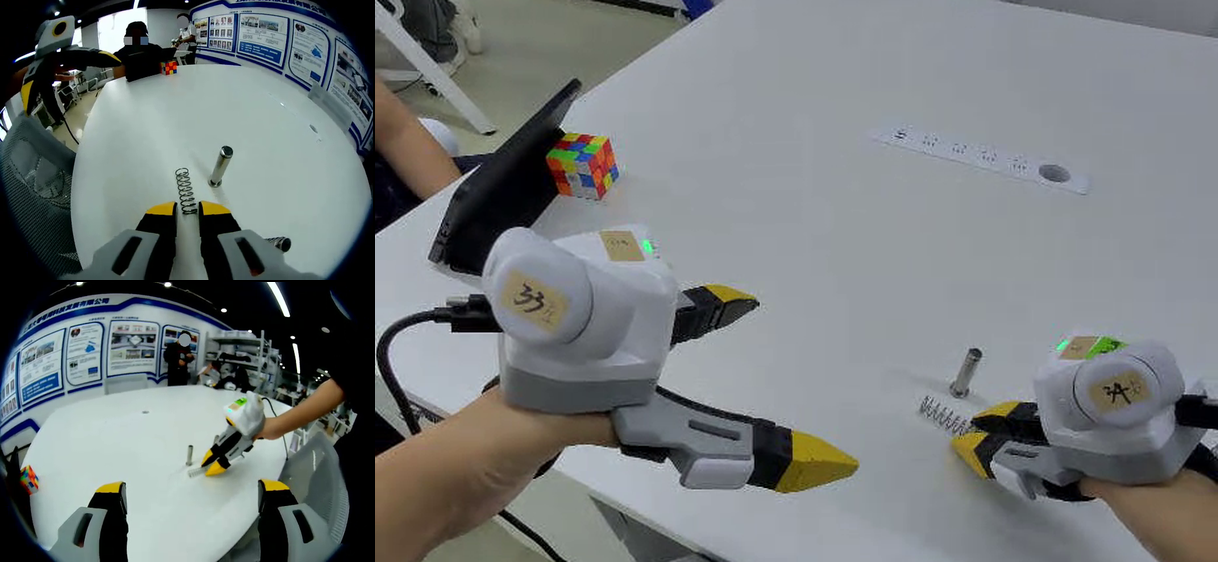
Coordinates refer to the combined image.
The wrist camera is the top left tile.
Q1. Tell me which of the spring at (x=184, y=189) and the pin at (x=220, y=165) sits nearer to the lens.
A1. The pin

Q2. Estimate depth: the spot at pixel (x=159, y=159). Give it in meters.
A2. 0.162 m

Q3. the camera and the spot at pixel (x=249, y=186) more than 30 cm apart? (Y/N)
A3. N

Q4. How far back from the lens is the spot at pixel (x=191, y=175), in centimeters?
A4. 14.6 cm

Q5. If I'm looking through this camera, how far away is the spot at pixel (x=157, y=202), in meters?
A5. 0.122 m

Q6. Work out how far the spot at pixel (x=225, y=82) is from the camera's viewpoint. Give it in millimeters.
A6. 394 mm

